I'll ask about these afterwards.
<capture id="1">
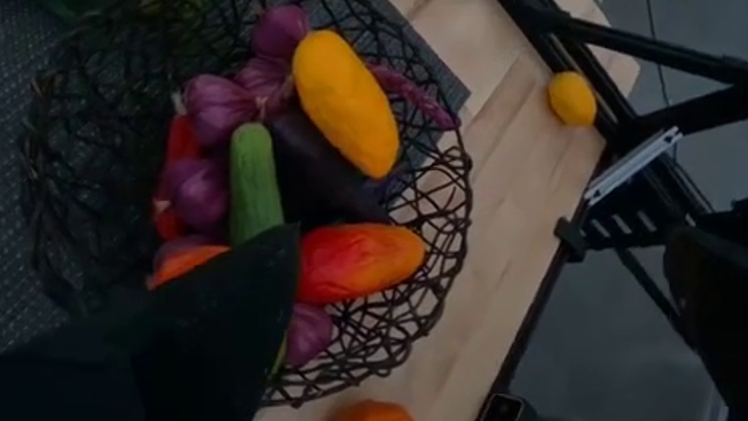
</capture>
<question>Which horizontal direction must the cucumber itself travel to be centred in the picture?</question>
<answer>right</answer>
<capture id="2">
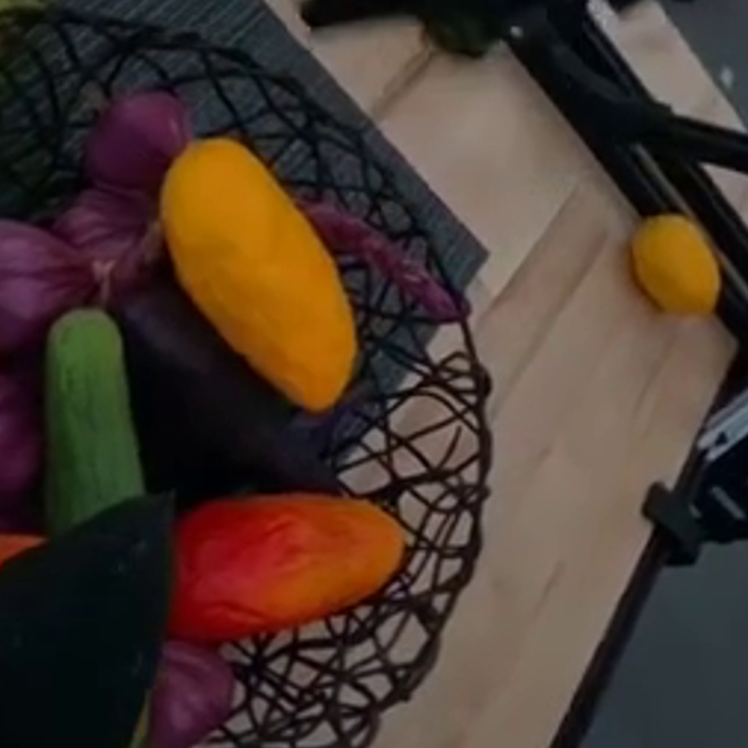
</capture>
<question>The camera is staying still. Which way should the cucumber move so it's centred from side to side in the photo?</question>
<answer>right</answer>
